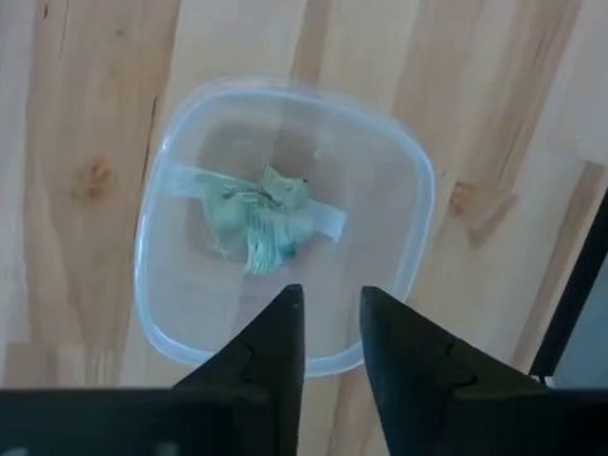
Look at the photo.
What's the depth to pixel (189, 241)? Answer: 16.3 centimetres
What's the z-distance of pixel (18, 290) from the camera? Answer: 15.1 centimetres
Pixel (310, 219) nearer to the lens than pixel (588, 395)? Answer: No
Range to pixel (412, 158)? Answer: 18.1 centimetres
